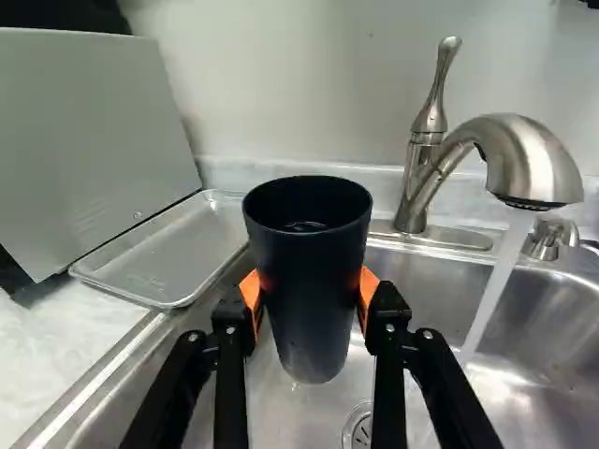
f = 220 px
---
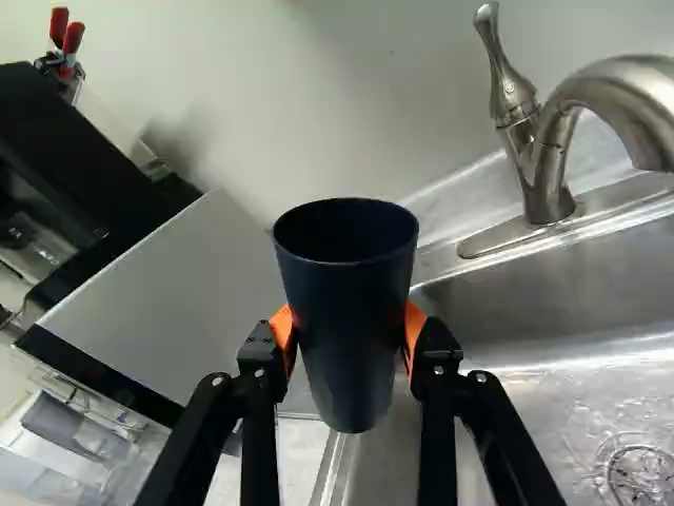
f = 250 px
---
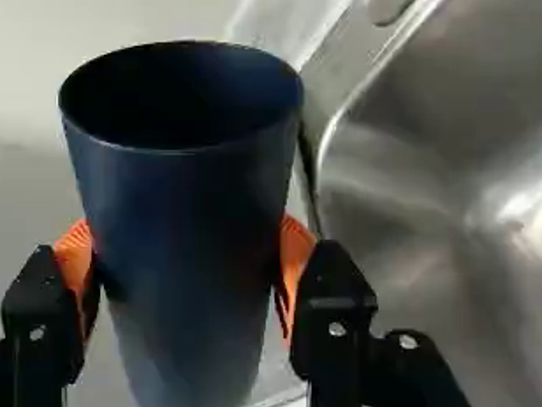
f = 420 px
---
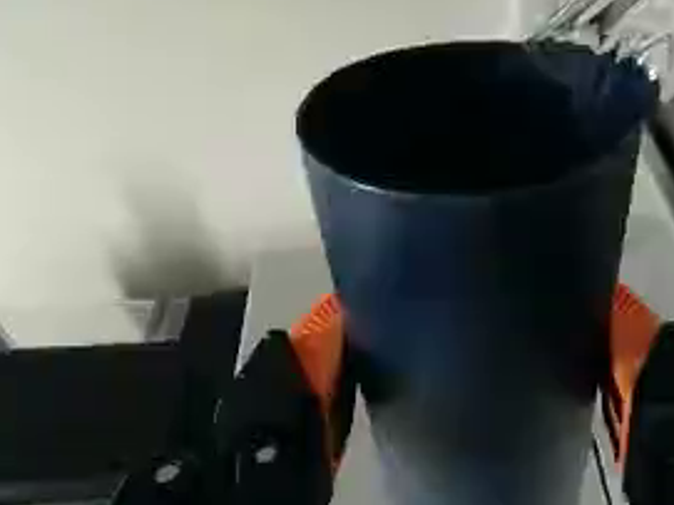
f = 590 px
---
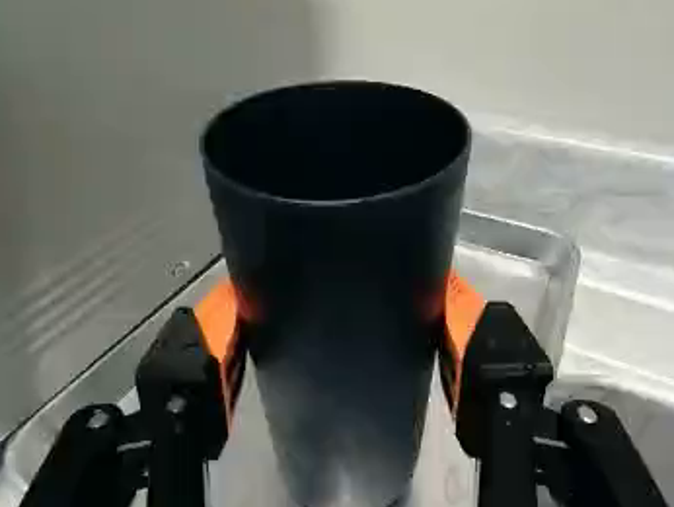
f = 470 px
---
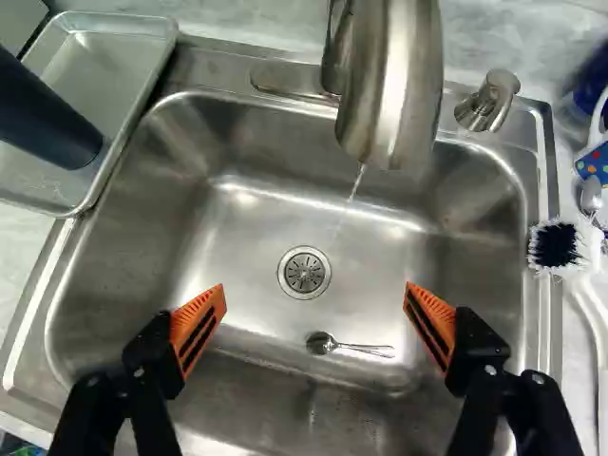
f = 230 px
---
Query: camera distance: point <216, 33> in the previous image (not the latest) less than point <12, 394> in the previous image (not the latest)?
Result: No
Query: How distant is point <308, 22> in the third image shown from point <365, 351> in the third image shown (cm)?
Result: 41.4 cm
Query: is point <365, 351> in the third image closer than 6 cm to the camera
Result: No
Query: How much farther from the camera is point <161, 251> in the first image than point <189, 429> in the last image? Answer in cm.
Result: 15.8 cm
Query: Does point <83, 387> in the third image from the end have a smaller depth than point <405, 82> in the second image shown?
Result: No
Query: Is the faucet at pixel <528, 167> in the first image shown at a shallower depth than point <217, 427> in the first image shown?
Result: No
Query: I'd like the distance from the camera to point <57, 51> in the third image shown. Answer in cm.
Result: 47.8 cm
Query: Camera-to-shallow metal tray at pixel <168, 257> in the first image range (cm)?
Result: 38.1 cm
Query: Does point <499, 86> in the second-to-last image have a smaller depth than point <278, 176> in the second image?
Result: Yes
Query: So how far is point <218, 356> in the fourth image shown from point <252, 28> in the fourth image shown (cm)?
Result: 29.4 cm
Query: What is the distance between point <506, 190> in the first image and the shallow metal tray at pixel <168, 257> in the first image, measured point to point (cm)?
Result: 44.5 cm
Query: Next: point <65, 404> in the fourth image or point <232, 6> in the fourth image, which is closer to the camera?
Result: Point <232, 6> in the fourth image
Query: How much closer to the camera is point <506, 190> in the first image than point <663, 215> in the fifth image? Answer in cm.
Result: 20.3 cm
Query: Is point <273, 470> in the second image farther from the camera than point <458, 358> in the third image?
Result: No
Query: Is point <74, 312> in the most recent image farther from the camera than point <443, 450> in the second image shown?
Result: Yes
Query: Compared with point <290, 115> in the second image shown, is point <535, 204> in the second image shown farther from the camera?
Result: No
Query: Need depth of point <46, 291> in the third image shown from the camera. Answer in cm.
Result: 12.0 cm
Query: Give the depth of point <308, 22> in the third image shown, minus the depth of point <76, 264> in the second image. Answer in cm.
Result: 14.2 cm
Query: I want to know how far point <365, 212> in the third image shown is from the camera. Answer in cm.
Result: 43.9 cm
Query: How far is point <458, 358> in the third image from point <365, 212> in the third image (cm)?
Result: 13.7 cm
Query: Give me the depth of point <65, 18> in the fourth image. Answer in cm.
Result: 51.7 cm
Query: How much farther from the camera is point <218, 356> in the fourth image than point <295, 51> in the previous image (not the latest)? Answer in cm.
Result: 23.7 cm
